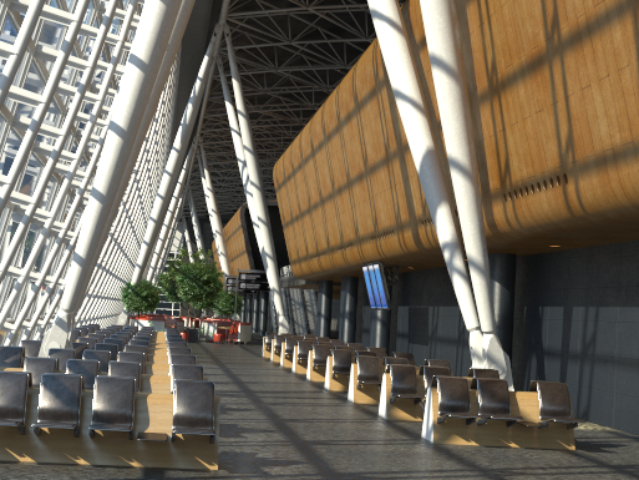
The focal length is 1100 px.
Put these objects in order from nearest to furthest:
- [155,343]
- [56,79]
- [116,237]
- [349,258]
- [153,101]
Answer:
1. [56,79]
2. [153,101]
3. [155,343]
4. [349,258]
5. [116,237]

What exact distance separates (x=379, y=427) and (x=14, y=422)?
720 centimetres

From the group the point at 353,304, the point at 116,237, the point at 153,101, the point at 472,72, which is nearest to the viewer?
the point at 472,72

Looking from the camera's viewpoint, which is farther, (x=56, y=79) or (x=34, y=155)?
(x=34, y=155)

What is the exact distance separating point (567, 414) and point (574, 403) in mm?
5317

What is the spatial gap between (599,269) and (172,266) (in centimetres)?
3511

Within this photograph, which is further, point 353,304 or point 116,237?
point 353,304

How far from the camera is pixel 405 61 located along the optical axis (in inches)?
842

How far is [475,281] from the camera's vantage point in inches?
759

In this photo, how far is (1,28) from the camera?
45.2 ft

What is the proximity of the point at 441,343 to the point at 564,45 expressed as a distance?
50.4 ft

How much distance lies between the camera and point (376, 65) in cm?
2541

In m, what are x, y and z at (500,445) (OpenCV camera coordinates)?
(2.36, 2.71, 14.65)

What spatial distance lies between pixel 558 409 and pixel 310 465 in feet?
14.8

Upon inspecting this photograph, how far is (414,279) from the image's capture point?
3292 centimetres

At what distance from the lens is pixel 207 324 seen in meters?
51.4

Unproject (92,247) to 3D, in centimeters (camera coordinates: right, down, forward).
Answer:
(-382, 12, 1828)

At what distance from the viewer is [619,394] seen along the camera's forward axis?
18115mm

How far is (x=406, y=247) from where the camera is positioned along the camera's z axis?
26.1 meters

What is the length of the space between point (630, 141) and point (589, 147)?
1.21 metres

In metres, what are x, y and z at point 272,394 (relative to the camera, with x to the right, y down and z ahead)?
(-0.93, 3.01, 21.32)

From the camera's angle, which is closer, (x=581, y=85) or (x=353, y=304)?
(x=581, y=85)

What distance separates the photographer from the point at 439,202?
20.8 meters
